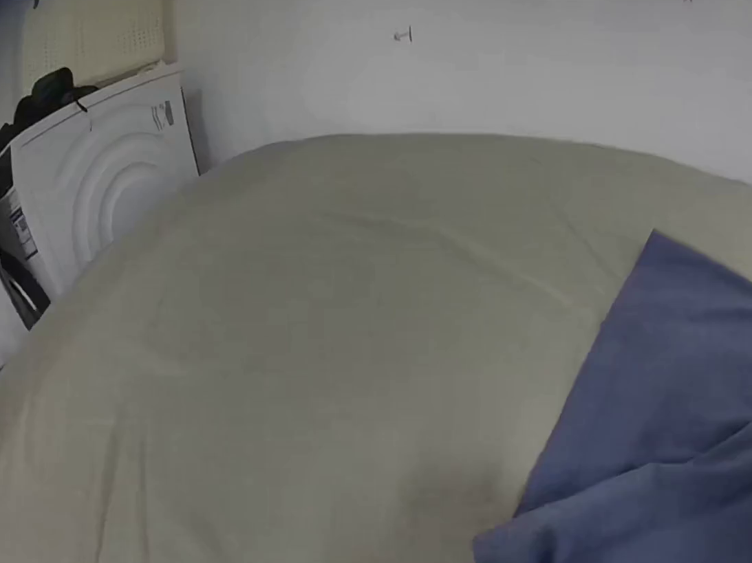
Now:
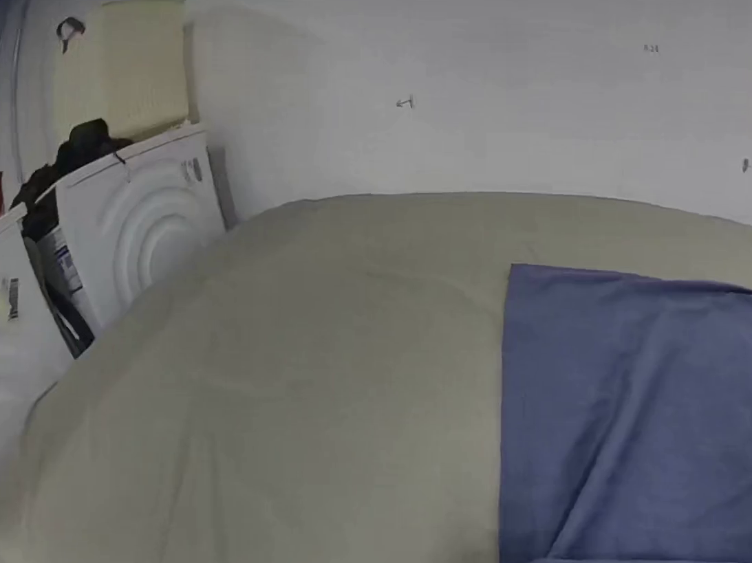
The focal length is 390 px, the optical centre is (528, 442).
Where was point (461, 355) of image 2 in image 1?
[454, 331]
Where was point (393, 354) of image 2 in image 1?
[365, 328]
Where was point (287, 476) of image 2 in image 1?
[222, 509]
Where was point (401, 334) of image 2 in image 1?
[376, 300]
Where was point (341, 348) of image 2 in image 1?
[299, 319]
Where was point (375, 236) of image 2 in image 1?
[356, 178]
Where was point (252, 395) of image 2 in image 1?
[187, 385]
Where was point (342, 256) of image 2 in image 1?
[315, 201]
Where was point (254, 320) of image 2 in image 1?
[202, 281]
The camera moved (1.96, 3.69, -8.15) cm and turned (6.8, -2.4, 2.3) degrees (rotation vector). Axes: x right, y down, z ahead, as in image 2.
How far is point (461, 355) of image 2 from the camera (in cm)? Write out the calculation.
Same point in image 1: (454, 331)
Lens distortion: small
Without the rotation = (454, 331) rotated by (-6.8, 2.4, -2.3) degrees = (469, 383)
Parallax in y = 383 − 355 = 28 px
Pixels from centre = 383 − 442 = -59 px
Depth = (focal length × move down − pixels from centre × move ahead) / parallax = (390 × 3.69 − (-59) × (-8.15)) / 28 = (1439.1 − 480.85) / 28 = 958.25 / 28 = 34.2 cm
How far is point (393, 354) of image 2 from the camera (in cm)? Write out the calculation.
Same point in image 1: (365, 328)
Lens distortion: too large to triangulate
Depth ≈ 34.2 cm
